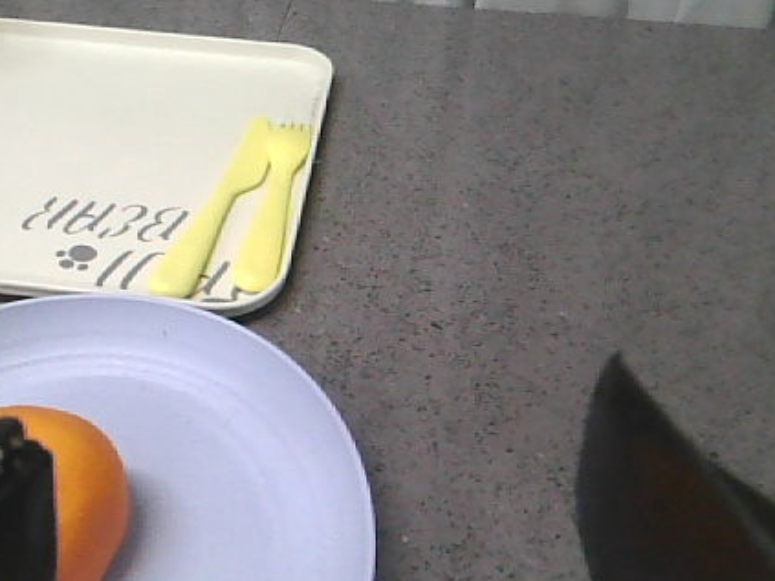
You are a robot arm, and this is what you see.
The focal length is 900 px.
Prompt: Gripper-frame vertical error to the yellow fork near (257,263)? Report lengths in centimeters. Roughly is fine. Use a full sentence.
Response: The up/down offset of the yellow fork near (257,263) from the tool axis, in the end effector's frame, is 10 cm down.

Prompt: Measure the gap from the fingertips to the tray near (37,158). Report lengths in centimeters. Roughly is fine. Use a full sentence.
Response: The separation between the fingertips and the tray near (37,158) measures 44 cm.

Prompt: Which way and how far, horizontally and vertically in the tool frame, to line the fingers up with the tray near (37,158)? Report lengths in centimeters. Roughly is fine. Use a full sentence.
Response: The in-plane displacement from the gripper axis to the tray near (37,158) amounts to 15 cm left and 7 cm down.

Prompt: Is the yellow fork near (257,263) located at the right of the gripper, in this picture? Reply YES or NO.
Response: NO.

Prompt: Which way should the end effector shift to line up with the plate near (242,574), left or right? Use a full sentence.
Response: The plate near (242,574) is positioned to the gripper's left.

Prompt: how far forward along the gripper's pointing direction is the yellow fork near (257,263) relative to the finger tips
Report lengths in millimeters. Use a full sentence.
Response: Only counting the approach direction, the yellow fork near (257,263) is forward of the fingertip plane by 315 mm.

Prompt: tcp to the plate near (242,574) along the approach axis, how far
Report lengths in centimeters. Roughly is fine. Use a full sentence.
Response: The along-axis distance from the fingertips to the plate near (242,574) works out to 16 cm.

